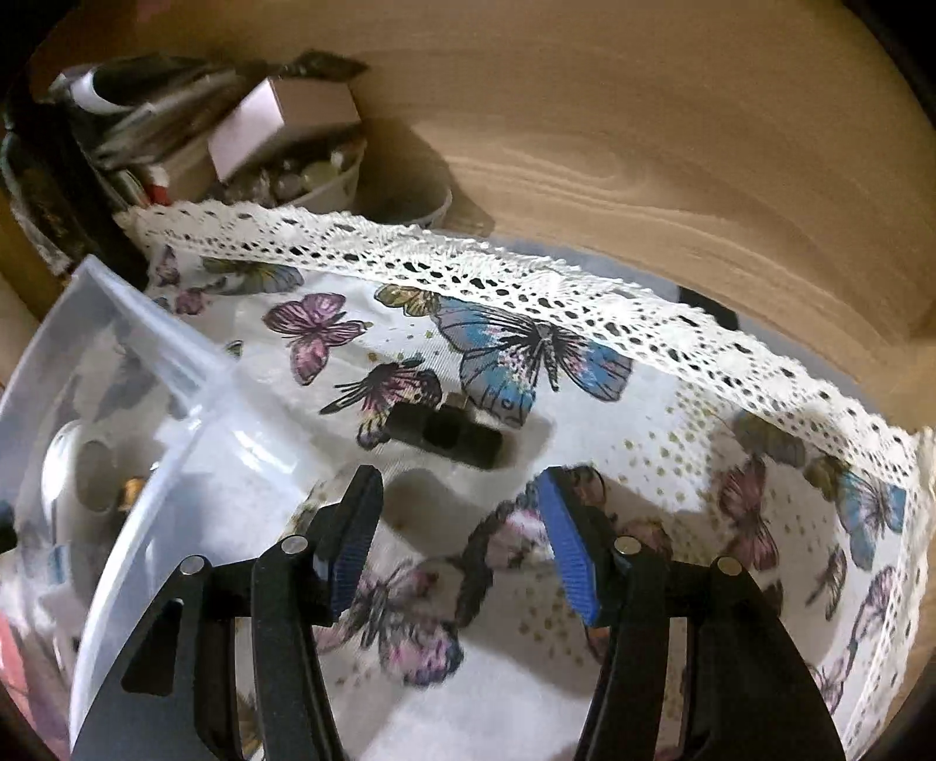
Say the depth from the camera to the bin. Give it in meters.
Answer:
around 0.139 m
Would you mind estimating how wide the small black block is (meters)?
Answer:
around 0.020 m
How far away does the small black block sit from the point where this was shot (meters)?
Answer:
around 0.136 m
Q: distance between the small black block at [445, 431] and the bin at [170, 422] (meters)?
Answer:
around 0.140 m
